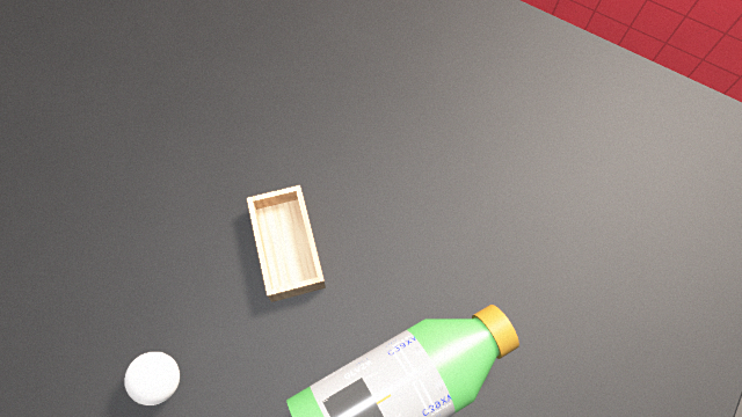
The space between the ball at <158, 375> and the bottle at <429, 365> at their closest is 7 centimeters.
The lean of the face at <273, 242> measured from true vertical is 90 deg.
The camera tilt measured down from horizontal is 67 deg.
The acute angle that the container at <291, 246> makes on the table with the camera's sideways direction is 75 deg.
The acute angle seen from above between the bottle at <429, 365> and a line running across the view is 30 deg.
